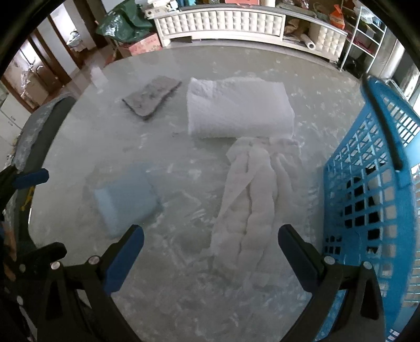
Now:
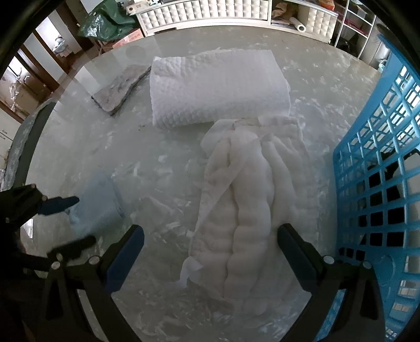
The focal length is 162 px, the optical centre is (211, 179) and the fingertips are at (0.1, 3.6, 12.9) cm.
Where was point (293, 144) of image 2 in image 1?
[293, 159]
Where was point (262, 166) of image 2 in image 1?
[269, 172]
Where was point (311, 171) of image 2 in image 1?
[305, 179]
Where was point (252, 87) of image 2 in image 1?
[266, 114]
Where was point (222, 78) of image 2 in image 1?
[245, 103]
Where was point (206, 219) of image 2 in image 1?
[228, 207]
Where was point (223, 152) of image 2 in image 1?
[243, 162]
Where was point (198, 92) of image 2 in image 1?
[226, 113]
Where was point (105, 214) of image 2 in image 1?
[141, 202]
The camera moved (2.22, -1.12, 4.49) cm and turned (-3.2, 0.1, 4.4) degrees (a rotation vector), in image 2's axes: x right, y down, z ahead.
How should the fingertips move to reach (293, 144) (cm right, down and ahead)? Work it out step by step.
In image 1: (293, 159)
Lens distortion: too large to triangulate
Depth by eye ≈ 12.0 cm
Right of the camera ≈ 6.9 cm
Down from the camera ≈ -2.9 cm
Offset = (right, down, depth) − fingertips = (6.9, -2.9, 12.0) − (0.1, 3.6, 12.9) = (6.8, -6.5, -0.9) cm
Would the fingertips close on that exact spot? no
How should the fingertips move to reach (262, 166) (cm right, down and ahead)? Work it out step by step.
In image 1: (269, 172)
Lens distortion: small
Without the rotation = (269, 172) rotated by (3.2, -0.1, -4.4) degrees = (268, 158)
Parallax in y = 158 − 166 = -8 px, too small to triangulate
Depth by eye ≈ 11.1 cm
Right of the camera ≈ 3.6 cm
Down from the camera ≈ -1.0 cm
Offset = (right, down, depth) − fingertips = (3.6, -1.0, 11.1) − (0.1, 3.6, 12.9) = (3.5, -4.6, -1.8) cm
Would the fingertips close on that exact spot? no
